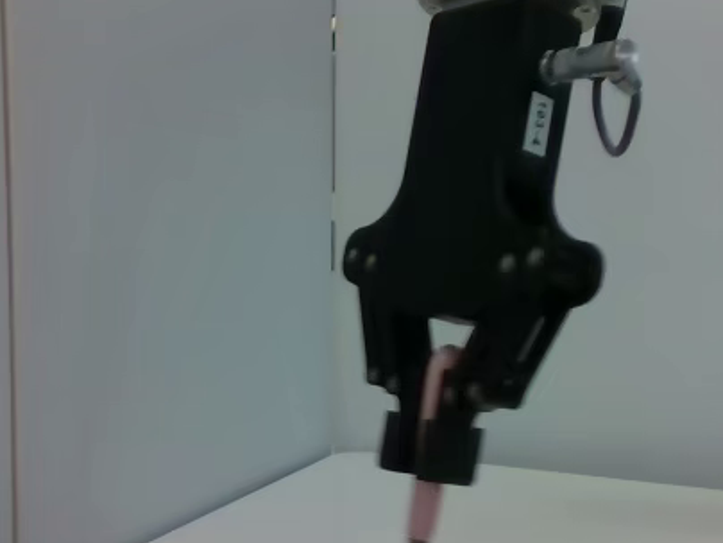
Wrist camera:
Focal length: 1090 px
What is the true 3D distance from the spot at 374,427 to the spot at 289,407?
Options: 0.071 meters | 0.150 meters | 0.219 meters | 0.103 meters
0.103 meters
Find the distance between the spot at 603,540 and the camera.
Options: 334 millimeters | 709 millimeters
709 millimeters
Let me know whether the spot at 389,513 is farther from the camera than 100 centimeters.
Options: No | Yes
No
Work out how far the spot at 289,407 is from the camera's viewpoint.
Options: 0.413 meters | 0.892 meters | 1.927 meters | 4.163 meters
0.892 meters
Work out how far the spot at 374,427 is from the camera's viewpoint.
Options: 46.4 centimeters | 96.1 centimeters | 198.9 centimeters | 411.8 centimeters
96.1 centimeters
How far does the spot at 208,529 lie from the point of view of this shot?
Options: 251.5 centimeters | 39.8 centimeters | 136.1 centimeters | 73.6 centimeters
73.6 centimeters
